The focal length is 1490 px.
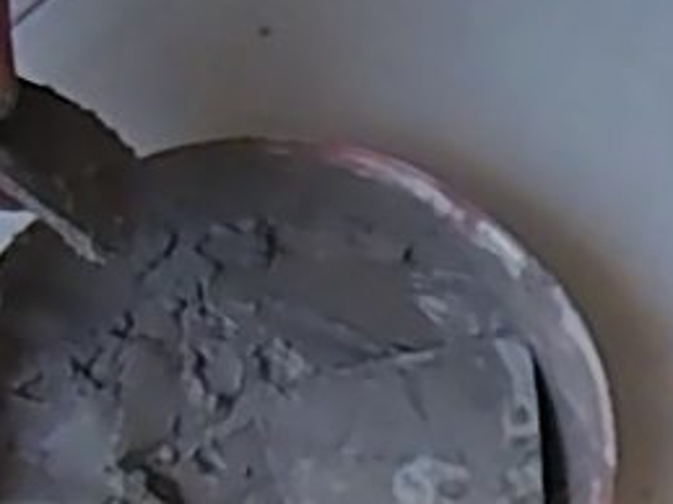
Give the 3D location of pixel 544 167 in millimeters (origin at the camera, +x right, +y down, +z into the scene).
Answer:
(58, -24, 445)

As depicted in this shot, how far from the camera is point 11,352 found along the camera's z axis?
1.281 feet

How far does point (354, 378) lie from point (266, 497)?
0.04 metres

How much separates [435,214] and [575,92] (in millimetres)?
79

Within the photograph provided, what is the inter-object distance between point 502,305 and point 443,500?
0.06 metres

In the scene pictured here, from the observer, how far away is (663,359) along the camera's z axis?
43.1cm

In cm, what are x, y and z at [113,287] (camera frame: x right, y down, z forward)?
(-6.1, 0.9, 40.8)

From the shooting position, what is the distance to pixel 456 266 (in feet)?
1.34

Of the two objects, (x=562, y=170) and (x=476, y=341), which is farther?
(x=562, y=170)

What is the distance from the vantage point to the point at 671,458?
42.0 cm

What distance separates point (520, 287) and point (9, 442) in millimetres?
139

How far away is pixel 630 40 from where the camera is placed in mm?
461

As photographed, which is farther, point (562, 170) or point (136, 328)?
point (562, 170)

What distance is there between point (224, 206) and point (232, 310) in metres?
0.03

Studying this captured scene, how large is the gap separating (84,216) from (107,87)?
0.13m

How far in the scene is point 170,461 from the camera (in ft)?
1.30

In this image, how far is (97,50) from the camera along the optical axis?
1.430ft

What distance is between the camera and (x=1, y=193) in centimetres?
31.1

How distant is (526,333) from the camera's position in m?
0.40

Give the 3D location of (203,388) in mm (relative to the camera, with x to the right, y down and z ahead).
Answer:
(-35, 37, 401)
